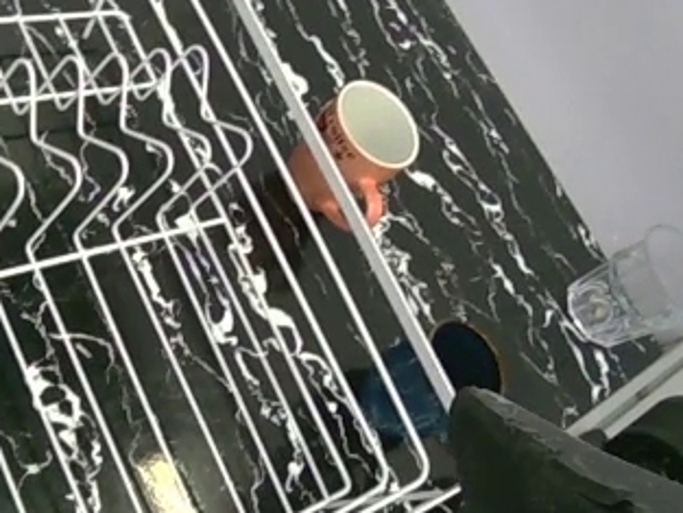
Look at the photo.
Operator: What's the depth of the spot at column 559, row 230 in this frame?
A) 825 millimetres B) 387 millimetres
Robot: A) 825 millimetres
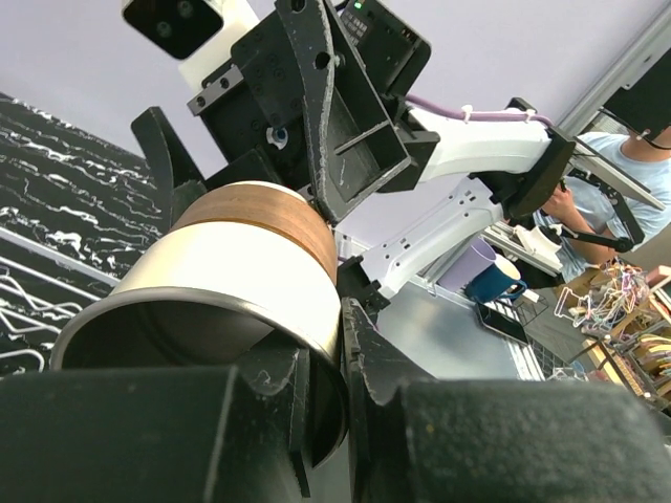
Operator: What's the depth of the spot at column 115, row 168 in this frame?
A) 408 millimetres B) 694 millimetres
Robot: B) 694 millimetres
